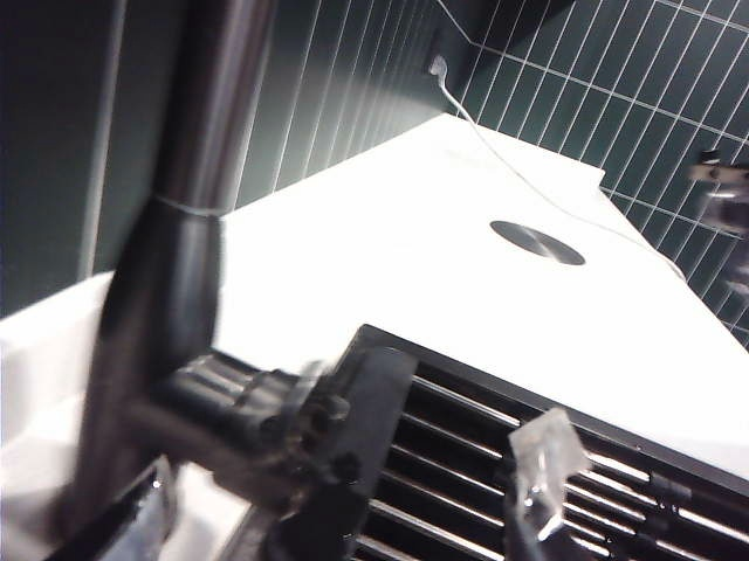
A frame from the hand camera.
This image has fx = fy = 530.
Is the faucet further left than the gripper is? Reply YES or NO.
Answer: YES.
Along the line the hand is pointing, how far ahead of the fingertips does the faucet lie? Use inches. Leave out the unit.
Answer: 3.3
in the cam frame, jaws up or down toward the faucet
Answer: up
